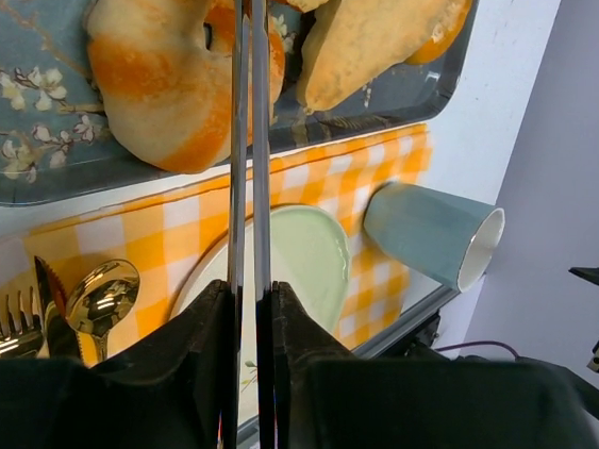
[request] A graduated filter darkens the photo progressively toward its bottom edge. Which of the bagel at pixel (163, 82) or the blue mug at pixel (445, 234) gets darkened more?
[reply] the blue mug
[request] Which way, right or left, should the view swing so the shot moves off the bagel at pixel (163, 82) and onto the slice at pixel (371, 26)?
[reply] right
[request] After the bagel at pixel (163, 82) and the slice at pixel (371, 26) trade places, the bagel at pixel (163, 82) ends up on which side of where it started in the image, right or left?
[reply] right
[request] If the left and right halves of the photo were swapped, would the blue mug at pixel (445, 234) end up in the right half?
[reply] no
